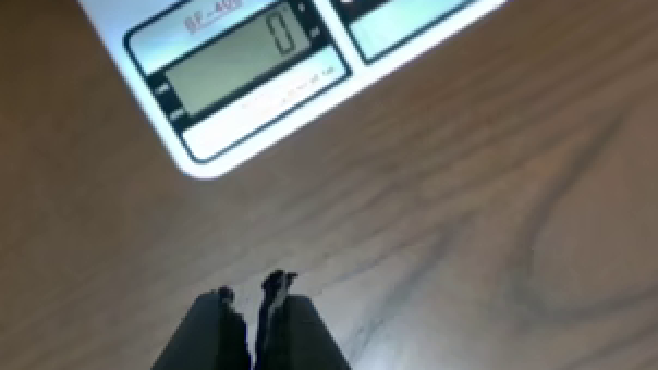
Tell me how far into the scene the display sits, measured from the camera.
26 centimeters.
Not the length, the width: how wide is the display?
My estimate is 2 centimeters.
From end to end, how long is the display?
Best guess, 5 centimeters.
